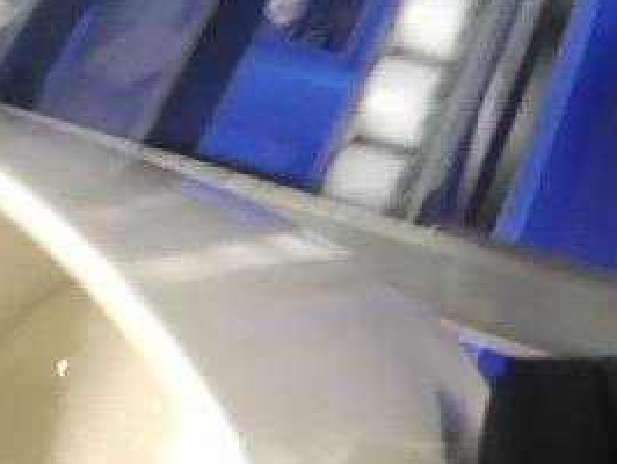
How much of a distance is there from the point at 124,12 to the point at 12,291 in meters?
0.257

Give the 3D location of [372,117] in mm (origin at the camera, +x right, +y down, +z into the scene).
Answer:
(21, -39, 387)

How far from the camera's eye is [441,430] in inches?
4.37

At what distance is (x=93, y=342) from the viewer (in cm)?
18.3

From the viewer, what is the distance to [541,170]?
0.810m

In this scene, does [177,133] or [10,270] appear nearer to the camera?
[10,270]

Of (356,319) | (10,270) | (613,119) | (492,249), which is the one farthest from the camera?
(613,119)

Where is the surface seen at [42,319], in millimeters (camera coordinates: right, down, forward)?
(-41, 13, 188)

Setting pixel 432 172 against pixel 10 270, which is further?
pixel 432 172

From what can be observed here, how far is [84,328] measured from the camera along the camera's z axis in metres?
0.184

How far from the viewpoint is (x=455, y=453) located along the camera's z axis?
110mm

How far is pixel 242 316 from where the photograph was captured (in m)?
0.093

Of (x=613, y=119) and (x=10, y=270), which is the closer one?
(x=10, y=270)

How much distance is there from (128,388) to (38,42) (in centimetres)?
26.9

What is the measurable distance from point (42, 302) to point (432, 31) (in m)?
0.237

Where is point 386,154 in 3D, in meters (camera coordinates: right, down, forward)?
(0.026, -0.026, 0.381)

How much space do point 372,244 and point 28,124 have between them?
0.383 feet

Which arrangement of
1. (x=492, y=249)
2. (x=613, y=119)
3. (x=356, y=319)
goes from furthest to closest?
1. (x=613, y=119)
2. (x=492, y=249)
3. (x=356, y=319)

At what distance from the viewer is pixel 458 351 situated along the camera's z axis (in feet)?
0.445

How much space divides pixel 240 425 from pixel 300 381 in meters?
0.013

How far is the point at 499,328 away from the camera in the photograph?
0.379 m

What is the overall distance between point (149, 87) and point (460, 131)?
10.9 centimetres

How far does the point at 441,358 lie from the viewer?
0.127 meters
